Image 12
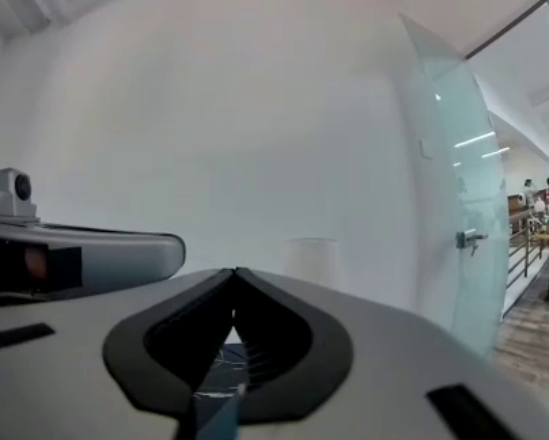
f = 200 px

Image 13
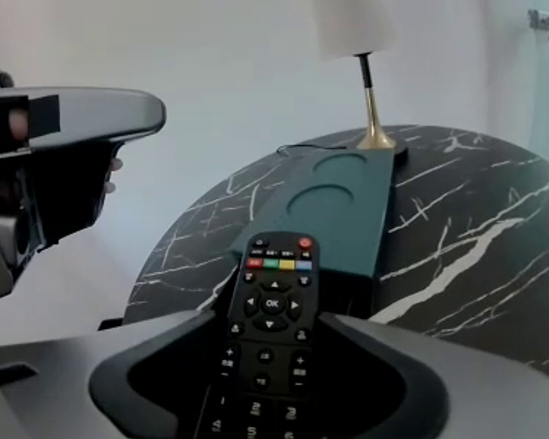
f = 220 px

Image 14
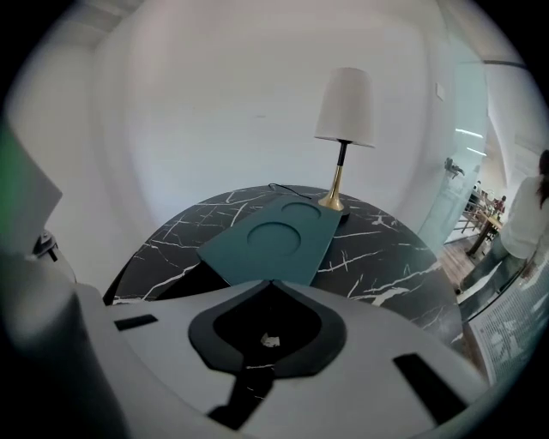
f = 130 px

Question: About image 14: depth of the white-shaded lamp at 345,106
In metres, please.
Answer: Close to 0.20 m.

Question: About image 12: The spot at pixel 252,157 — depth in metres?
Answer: Around 0.65 m.

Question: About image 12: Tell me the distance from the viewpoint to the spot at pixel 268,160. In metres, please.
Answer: Looks like 0.67 m.

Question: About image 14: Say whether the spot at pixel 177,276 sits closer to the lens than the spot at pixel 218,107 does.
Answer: yes

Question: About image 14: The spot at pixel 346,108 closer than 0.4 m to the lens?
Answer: yes

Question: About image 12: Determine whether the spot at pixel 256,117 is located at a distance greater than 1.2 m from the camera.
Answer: no

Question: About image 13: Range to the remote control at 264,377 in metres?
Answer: The depth is 0.09 m.

